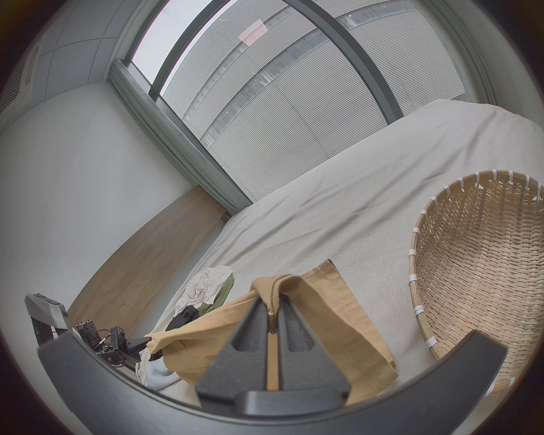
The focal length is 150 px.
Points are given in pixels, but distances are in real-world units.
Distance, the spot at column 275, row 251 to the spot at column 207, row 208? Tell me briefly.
Looks like 104.5 cm.
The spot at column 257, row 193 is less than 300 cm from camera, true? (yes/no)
yes
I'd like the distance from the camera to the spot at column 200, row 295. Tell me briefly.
Its depth is about 51.0 cm.
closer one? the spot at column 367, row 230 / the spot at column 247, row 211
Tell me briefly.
The closer one is the spot at column 367, row 230.
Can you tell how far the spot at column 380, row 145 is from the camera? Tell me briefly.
53.1 cm from the camera.
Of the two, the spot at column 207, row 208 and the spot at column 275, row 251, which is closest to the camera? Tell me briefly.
Going with the spot at column 275, row 251.
